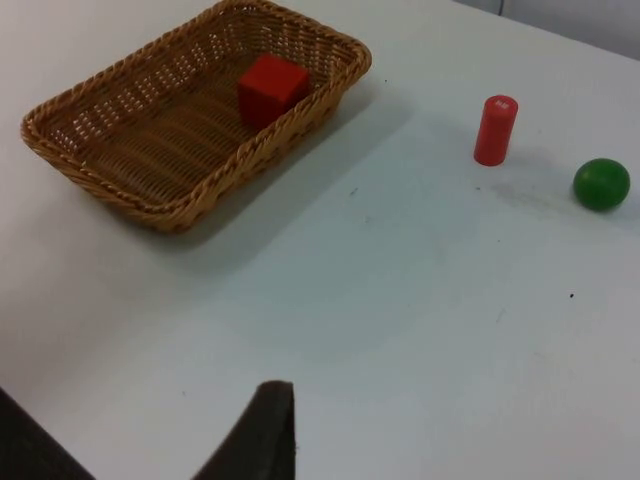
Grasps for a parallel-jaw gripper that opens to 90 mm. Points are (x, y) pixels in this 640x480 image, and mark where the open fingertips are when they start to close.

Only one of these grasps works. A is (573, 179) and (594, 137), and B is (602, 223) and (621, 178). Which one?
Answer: B

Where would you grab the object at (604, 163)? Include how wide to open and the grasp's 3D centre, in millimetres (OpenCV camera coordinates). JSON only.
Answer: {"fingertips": [[558, 182], [635, 208]], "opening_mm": 66, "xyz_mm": [241, -53, 535]}

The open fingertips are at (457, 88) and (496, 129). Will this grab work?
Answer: No

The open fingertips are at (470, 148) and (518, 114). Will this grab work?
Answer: Yes

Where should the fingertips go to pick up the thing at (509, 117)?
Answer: [[467, 126], [523, 136]]

